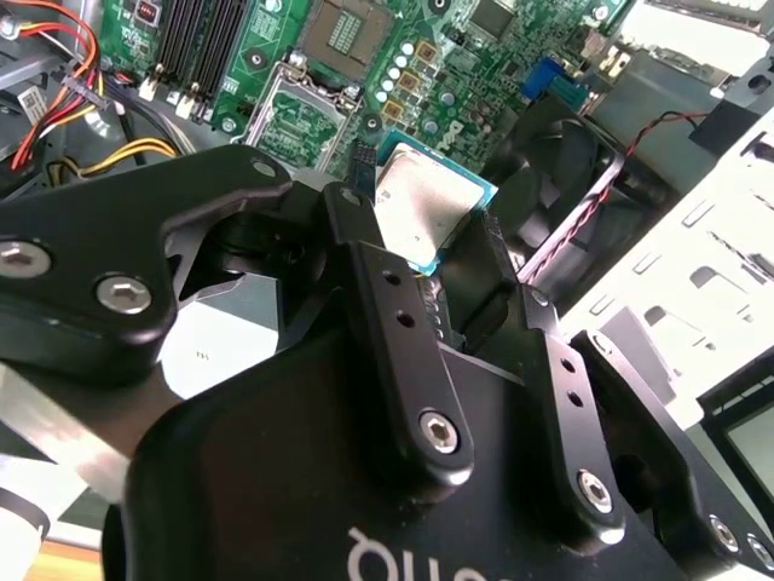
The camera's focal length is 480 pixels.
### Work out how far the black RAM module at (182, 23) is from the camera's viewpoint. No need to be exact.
The camera is 25 cm from the black RAM module at (182, 23).

